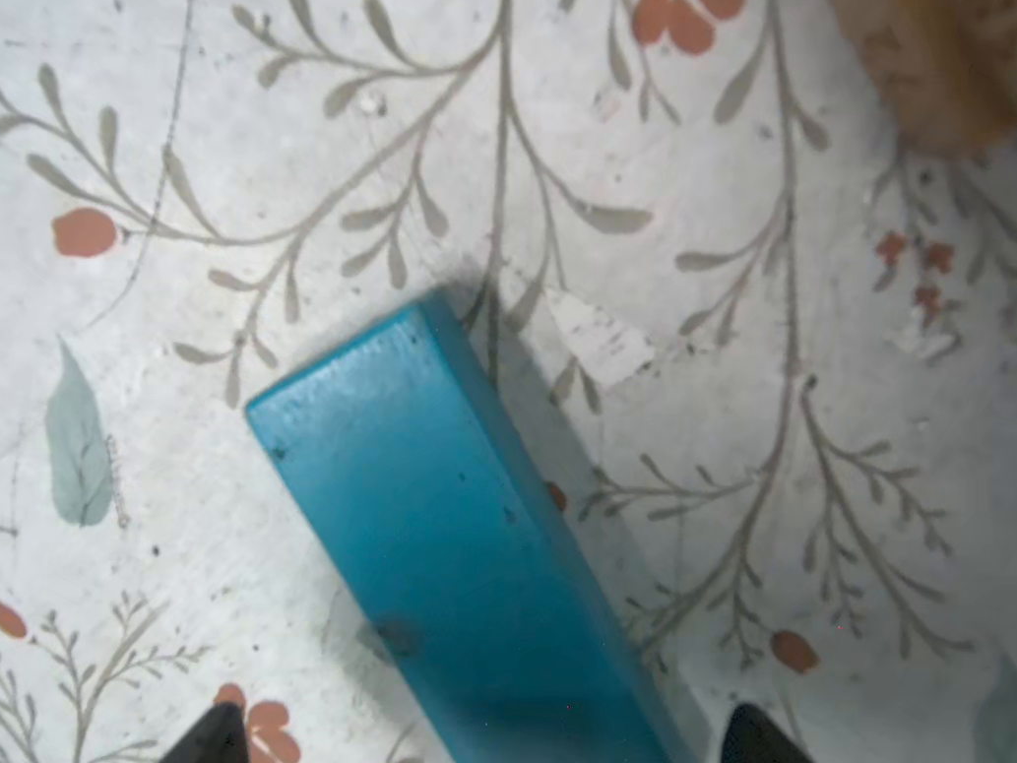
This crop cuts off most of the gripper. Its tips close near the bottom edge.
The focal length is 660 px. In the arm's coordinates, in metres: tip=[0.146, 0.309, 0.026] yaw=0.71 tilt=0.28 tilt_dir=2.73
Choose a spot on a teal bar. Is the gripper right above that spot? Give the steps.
Teal bar: at (463, 586)
Going straight down, the gripper lands at: (483, 718)
Offset right in the image ≈ -0.004 m
Offset up in the image ≈ 0.020 m
Image right, in the arm's axes = (cos(yaw), sin(yaw)) = (cos(0.71), sin(0.71)) = (0.758, 0.652)
Image up, in the arm's axes = (-sin(yaw), cos(yaw)) = (-0.652, 0.758)
Move = offset right * image right + offset up * image up = -0.004 * (0.758, 0.652) + 0.020 * (-0.652, 0.758) = (-0.016, 0.013) m
Goal = tip + move = (0.146, 0.309) + (-0.016, 0.013) = (0.130, 0.322) m
Length of the move = sqrt((-0.016)^2 + 0.013^2) = 0.021 m
Lined up (within 0.02 m)? 0.021 >= 0.02, so no
